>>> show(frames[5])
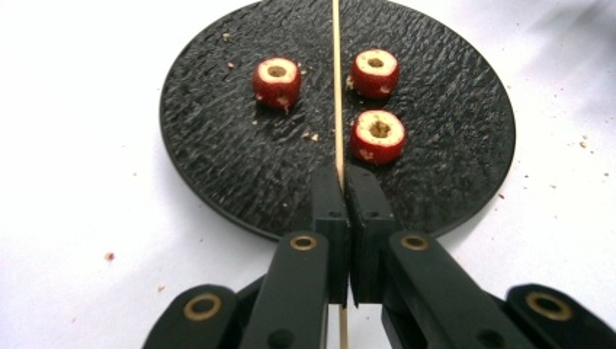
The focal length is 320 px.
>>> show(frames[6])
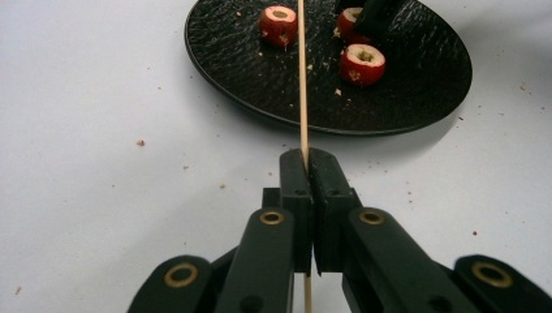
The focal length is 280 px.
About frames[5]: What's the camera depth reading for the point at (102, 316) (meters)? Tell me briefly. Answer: Roughly 0.140m from the viewpoint.
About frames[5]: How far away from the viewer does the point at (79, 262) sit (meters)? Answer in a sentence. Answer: It's roughly 0.153m from the lens.
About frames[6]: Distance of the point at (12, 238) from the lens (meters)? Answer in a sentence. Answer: I'd say 0.128m.
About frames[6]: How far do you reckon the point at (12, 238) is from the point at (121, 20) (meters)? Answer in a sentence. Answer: I'd say 0.187m.
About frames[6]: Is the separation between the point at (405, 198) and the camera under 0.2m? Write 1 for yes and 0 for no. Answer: 1
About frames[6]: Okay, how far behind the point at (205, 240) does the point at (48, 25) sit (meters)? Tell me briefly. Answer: About 0.091m further away.
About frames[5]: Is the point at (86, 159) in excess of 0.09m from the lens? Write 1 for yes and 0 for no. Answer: 1
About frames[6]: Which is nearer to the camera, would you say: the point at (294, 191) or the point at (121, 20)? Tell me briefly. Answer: The point at (294, 191).
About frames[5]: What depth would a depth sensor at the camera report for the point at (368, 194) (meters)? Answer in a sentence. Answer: That's 0.088m.
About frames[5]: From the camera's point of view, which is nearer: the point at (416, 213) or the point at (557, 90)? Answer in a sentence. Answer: The point at (416, 213) is nearer.
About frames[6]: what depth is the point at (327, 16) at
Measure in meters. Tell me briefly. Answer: Depth: 0.247m.
